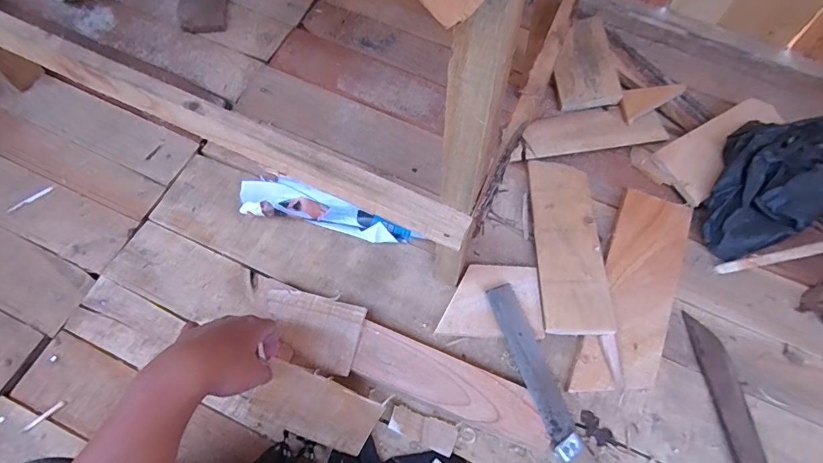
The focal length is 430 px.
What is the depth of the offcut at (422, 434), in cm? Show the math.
Edge pixels: (390, 417), (455, 443)
Actual span ≈ 8.2 cm
Apparent span = √((455 - 390)² + (443 - 417)²) = 70 px
Depth = focal length × actual span / apparent span = 430 × 8.2 / 70 = 50.4 cm
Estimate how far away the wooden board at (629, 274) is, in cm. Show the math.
Edge pixels: (662, 198), (607, 390)
Actual span ≈ 26.3 cm
Apparent span = √((662 - 607)² + (390 - 198)²) = 200 px
Depth = focal length × actual span / apparent span = 430 × 26.3 / 200 = 56.5 cm
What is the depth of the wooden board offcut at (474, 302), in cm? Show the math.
Edge pixels: (434, 330), (545, 333)
Actual span ≈ 14.5 cm
Apparent span = √((545 - 434)² + (333 - 330)²) = 111 px
Depth = focal length × actual span / apparent span = 430 × 14.5 / 111 = 56.2 cm
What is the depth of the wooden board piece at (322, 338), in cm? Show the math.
Edge pixels: (266, 304), (361, 331)
Actual span ≈ 11.7 cm
Apparent span = √((361 - 266)² + (331 - 304)²) = 99 px
Depth = focal length × actual span / apparent span = 430 × 11.7 / 99 = 50.8 cm
